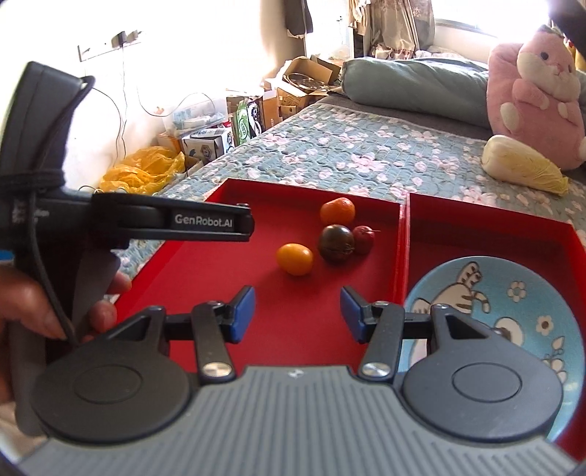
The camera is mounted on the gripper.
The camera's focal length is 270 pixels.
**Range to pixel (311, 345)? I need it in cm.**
21.2

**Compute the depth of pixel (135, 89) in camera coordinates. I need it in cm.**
101.5

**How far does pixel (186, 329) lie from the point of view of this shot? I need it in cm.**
8.3

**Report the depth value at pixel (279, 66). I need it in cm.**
191.8

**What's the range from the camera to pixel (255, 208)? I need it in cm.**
35.8

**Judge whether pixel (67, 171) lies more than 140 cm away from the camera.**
no

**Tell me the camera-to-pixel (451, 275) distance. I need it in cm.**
22.6

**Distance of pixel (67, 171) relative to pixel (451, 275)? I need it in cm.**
130.7

